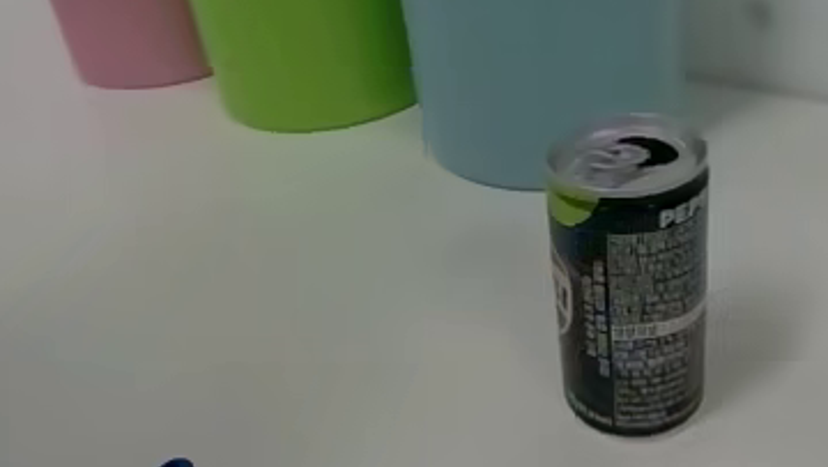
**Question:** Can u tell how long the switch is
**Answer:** I can't answer that: there isn't a switch in the photo.

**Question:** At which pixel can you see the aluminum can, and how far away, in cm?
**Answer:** (626,277), 28.1 centimetres

